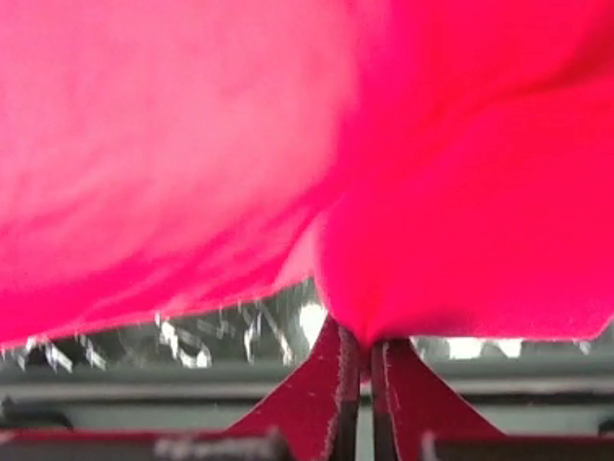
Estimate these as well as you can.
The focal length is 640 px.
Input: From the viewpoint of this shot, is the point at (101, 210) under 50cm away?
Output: Yes.
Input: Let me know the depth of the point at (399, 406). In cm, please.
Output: 8.7
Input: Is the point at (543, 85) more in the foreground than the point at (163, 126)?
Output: Yes.
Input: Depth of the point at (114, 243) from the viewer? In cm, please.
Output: 37.9
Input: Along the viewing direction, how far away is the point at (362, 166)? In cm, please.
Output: 29.4
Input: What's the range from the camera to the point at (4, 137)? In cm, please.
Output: 37.0
